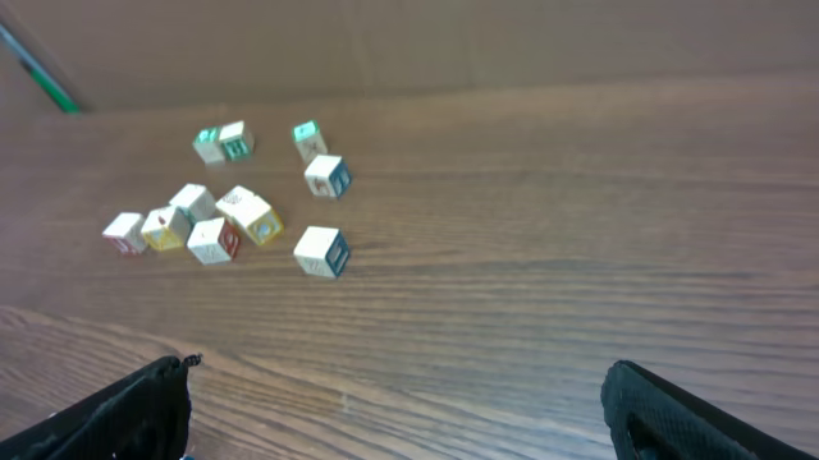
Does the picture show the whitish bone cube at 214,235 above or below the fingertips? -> The whitish bone cube at 214,235 appears above the fingertips in the picture.
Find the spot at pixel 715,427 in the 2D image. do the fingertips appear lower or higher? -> In the 2D image, the fingertips appear higher than the spot at pixel 715,427.
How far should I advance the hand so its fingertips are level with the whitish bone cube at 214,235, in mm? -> Roughly 265 mm ahead of the tips.
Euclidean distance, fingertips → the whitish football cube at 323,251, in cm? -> 24.5 cm in a straight line.
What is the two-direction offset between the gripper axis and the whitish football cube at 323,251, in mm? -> Shift 67 mm to the left and 82 mm down.
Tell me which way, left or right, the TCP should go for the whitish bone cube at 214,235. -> Left, as far as I can tell.
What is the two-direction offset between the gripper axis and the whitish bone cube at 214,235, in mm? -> Aligning the claw with the whitish bone cube at 214,235 in the end effector's frame takes 175 mm to the left and 91 mm down.
